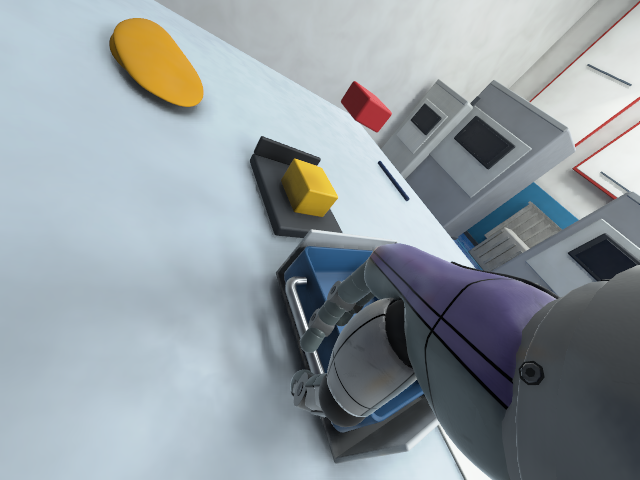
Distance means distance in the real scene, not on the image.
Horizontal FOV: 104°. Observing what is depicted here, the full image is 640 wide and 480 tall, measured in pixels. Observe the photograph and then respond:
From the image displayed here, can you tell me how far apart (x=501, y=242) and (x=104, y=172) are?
12.708 feet

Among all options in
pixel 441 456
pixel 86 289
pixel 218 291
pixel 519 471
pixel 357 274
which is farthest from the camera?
pixel 441 456

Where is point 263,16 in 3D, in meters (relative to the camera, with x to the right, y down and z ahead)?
(-0.478, -1.891, 2.102)

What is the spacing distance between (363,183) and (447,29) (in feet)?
10.81

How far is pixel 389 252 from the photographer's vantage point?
0.386 feet

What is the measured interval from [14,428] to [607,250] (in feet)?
10.33

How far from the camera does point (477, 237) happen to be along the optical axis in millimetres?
3946

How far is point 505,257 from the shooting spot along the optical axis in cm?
318.1

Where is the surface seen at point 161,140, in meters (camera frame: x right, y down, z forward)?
(-0.206, -0.129, 0.323)

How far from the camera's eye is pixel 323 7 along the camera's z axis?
219.9 cm

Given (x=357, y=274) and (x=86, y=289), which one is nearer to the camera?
(x=357, y=274)

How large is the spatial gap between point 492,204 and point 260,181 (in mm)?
3428

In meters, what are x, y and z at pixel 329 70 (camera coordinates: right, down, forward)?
(0.101, -1.803, 2.642)

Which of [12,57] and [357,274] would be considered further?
[12,57]

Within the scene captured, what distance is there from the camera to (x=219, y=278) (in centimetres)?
24.5

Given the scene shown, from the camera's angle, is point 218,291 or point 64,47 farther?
point 64,47

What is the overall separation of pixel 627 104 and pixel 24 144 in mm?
4792

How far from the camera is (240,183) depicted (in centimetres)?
35.8

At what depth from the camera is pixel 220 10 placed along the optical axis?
1.98m

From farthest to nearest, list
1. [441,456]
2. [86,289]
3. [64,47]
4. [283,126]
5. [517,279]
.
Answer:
[283,126], [64,47], [441,456], [86,289], [517,279]

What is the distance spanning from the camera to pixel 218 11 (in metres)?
1.98

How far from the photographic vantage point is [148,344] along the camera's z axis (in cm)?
18.0

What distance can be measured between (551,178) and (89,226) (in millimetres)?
4639
